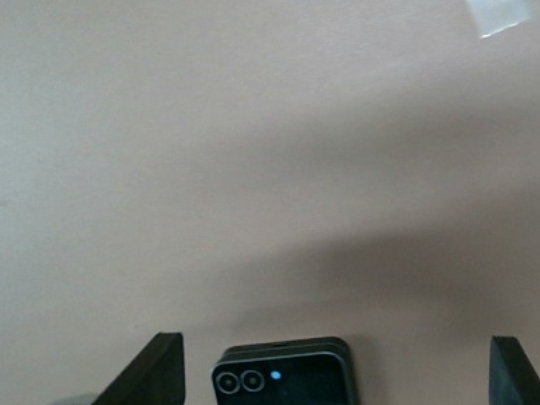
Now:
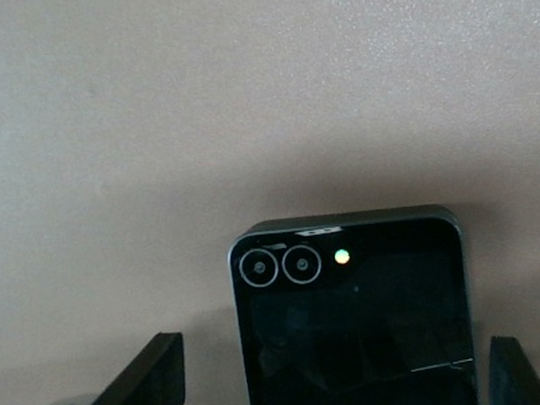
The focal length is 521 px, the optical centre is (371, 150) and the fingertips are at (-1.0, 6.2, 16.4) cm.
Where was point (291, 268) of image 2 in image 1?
[246, 383]
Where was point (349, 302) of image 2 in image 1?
[282, 400]
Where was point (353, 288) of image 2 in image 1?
[283, 393]
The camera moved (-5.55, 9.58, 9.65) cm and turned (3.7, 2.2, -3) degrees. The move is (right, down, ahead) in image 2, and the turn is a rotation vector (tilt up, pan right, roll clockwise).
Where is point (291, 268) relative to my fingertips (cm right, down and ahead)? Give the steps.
Same point in image 1: (246, 383)
Lens distortion: small
Without the rotation = (246, 383) rotated by (-3.7, -2.2, 3) degrees = (207, 420)
Parallax in y = 420 - 268 = 152 px
Pixels from centre = 420 - 150 = 270 px
Depth = (focal length * move down - pixels from centre * move ahead) / parallax = (521 * 9.58 - 270 * 9.65) / 152 = (4991.18 - 2605.5) / 152 = 2385.68 / 152 = 15.7 cm
Right of the camera = (x - centre x) * depth / focal length = (291 - 371) * 15.7 / 521 = -2.4 cm
Down from the camera = (y - centre y) * depth / focal length = (268 - 150) * 15.7 / 521 = 3.6 cm
Offset = (right, down, depth) - fingertips = (-2.4, 3.6, 15.7) - (-1.0, 6.2, 16.4) = (-1.4, -2.6, -0.7) cm
Would closing now pinch that exact spot? no
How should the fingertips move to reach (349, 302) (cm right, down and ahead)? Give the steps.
Same point in image 1: (282, 400)
Lens distortion: small
Without the rotation = (282, 400) rotated by (-3.7, -2.2, 3) degrees = (243, 439)
Parallax in y = 439 - 302 = 137 px
Pixels from centre = 439 - 150 = 289 px
Depth = (focal length * move down - pixels from centre * move ahead) / parallax = (521 * 9.58 - 289 * 9.65) / 137 = (4991.18 - 2788.85) / 137 = 2202.33 / 137 = 16.1 cm
Right of the camera = (x - centre x) * depth / focal length = (349 - 371) * 16.1 / 521 = -0.7 cm
Down from the camera = (y - centre y) * depth / focal length = (302 - 150) * 16.1 / 521 = 4.7 cm
Offset = (right, down, depth) - fingertips = (-0.7, 4.7, 16.1) - (-1.0, 6.2, 16.4) = (0.3, -1.5, -0.3) cm
Would closing now pinch that exact spot? maybe
